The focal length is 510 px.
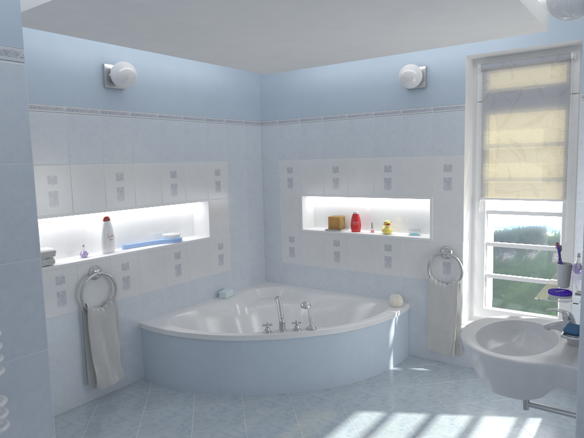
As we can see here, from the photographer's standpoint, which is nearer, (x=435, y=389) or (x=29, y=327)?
(x=29, y=327)

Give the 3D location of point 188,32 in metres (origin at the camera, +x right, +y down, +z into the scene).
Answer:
(-0.59, -1.07, 2.89)

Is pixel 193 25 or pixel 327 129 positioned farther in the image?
pixel 327 129

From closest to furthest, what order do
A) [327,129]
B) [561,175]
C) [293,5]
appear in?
[293,5]
[561,175]
[327,129]

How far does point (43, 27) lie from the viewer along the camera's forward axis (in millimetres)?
2712

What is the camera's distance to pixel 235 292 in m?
4.73

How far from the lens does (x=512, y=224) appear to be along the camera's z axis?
3878mm

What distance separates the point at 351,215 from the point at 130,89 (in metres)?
2.19

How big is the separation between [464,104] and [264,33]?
1.69 m

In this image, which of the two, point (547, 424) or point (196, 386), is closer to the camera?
point (547, 424)

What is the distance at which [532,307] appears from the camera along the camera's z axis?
386 cm

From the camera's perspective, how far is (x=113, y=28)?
277 centimetres

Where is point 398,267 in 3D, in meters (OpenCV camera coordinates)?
(0.89, 0.41, 4.25)

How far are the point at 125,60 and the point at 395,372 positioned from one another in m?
3.11

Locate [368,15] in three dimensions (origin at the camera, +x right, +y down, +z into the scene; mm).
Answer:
(399, -1065, 2649)

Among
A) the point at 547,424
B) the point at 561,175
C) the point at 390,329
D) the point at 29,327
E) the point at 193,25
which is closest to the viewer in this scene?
the point at 29,327

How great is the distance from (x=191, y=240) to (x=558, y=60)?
10.1ft

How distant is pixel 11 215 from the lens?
5.57ft

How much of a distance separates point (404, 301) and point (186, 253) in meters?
1.88

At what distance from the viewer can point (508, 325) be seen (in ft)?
8.25

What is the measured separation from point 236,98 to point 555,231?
9.45 feet

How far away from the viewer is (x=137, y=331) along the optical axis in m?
3.88

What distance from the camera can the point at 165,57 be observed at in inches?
157
